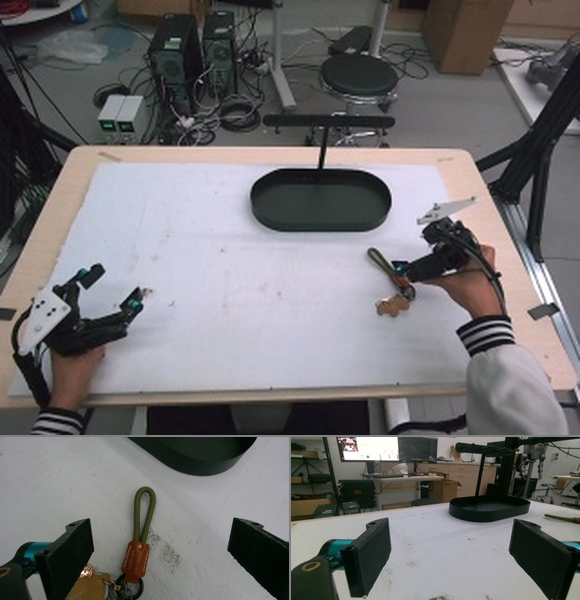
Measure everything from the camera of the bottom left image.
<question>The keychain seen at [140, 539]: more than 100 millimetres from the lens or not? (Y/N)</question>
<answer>Y.</answer>
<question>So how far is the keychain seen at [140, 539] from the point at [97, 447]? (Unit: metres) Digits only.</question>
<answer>0.14</answer>
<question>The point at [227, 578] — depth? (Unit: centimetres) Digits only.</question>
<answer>16</answer>
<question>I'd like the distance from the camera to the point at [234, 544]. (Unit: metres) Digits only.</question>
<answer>0.09</answer>
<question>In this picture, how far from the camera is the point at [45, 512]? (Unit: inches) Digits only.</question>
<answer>7</answer>
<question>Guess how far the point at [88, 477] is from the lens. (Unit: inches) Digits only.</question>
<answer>7</answer>
